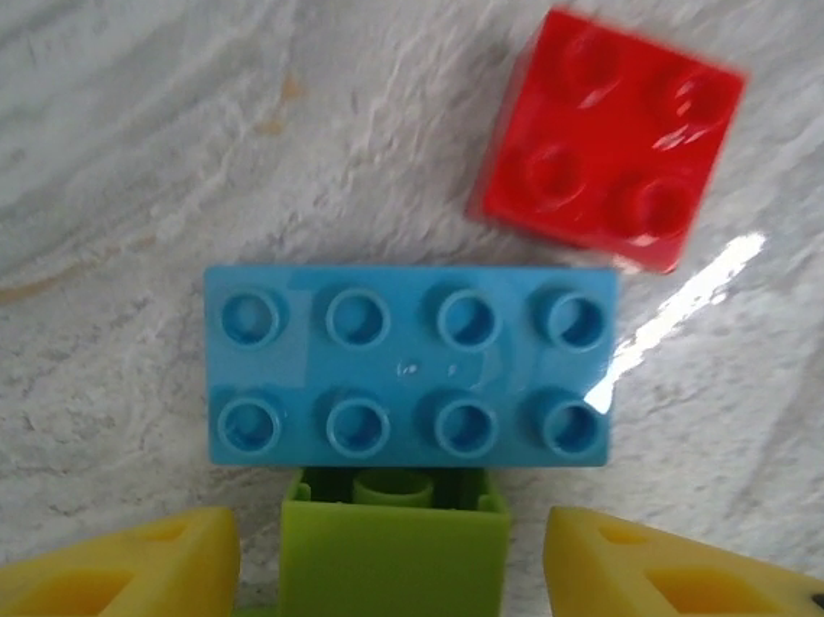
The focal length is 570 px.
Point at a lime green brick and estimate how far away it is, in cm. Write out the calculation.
Position in the image: (399, 555)
Edge pixels: (281, 547), (505, 555)
Size in pixels = √((505 − 281)² + (555 − 547)²) = 224 px
Physical size ≈ 3.1 cm
Depth = focal length × physical size / size in pixels = 570 × 3.1 / 224 = 7.9 cm
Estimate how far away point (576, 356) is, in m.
0.087
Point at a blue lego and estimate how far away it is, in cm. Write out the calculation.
Position in the image: (341, 367)
Edge pixels: (207, 366), (607, 366)
Size in pixels = 607 − 207 = 400 px
Physical size ≈ 6.2 cm
Depth = focal length × physical size / size in pixels = 570 × 6.2 / 400 = 8.8 cm
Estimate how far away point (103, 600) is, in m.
0.071
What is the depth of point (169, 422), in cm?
10.8
